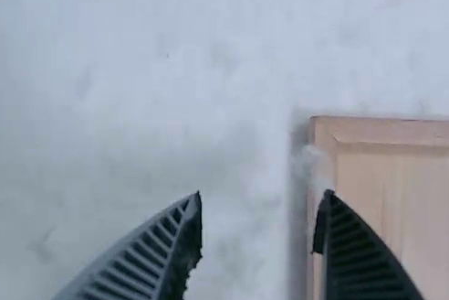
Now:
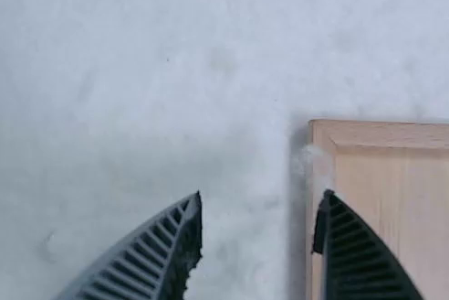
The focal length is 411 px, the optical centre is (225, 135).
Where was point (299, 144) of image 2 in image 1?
[300, 143]
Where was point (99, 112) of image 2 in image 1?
[97, 110]
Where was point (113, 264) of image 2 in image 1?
on the gripper
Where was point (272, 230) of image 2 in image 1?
[273, 229]
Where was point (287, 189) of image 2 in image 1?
[287, 187]
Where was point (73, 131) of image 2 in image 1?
[71, 128]
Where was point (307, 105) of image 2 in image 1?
[308, 102]
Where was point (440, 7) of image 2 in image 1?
[444, 2]
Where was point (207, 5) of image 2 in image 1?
[207, 0]
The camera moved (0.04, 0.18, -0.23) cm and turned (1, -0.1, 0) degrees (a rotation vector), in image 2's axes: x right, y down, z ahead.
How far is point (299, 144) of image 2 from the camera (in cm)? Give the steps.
Match in image 1: (300, 143)
Lens distortion: small
Corrected for the turn = (300, 143) rotated by (-1, 0.1, 0) degrees = (301, 150)
Disparity in y = 150 − 144 = 6 px, too small to triangulate
Depth ≈ 16.0 cm
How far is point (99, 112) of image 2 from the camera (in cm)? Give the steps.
Match in image 1: (97, 110)
Lens distortion: small
Corrected for the turn = (97, 110) rotated by (-1, 0.1, 0) degrees = (98, 117)
Disparity in y = 117 − 112 = 5 px, too small to triangulate
Depth ≈ 15.7 cm
